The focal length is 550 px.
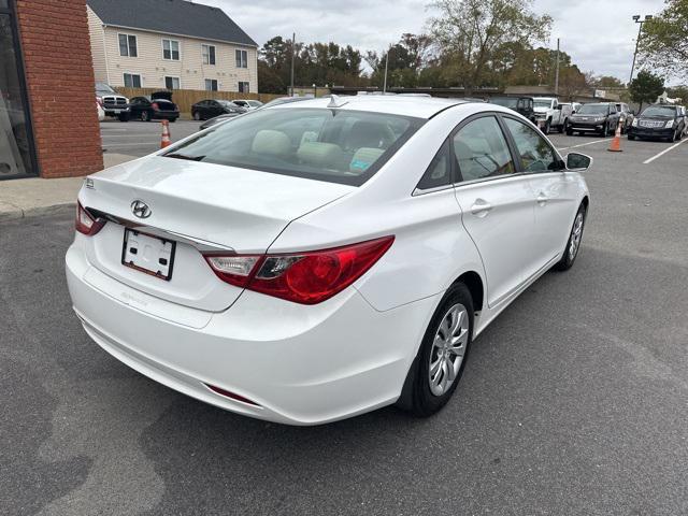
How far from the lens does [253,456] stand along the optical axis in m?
2.51

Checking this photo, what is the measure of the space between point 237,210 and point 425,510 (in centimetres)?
142

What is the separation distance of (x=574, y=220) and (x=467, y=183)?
2.54 metres

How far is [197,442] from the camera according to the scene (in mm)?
2582

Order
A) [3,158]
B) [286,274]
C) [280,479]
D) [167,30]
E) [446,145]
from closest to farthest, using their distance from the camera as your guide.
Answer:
[286,274], [280,479], [446,145], [3,158], [167,30]

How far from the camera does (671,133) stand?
23984 mm

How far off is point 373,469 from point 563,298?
9.32ft

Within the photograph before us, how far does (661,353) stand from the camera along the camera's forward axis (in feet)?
12.0

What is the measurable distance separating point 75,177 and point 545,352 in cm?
784

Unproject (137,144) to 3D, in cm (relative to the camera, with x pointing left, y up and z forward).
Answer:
(601, 329, 1588)

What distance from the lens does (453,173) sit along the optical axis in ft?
9.27

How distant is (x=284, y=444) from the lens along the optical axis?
8.51ft

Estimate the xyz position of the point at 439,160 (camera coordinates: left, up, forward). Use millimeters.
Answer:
(-475, 486, 2732)

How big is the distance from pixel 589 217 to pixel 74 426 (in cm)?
727

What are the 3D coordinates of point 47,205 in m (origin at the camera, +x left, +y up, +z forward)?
(3.68, 0.65, 6.80)

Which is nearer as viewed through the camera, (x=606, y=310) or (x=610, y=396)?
(x=610, y=396)

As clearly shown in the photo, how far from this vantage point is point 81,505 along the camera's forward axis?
2.18 m

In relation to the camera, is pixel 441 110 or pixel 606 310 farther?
pixel 606 310

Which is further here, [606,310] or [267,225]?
[606,310]

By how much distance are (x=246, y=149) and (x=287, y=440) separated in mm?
1512

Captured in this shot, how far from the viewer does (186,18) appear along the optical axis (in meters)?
45.7

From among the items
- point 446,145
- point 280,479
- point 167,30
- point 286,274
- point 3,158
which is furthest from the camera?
point 167,30

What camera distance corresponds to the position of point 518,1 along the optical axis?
37.6m
